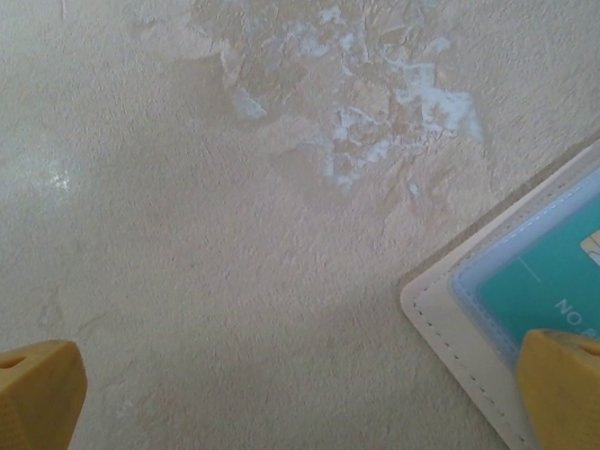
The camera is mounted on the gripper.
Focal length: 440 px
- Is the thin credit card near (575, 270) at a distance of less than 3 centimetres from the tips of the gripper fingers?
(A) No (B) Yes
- A
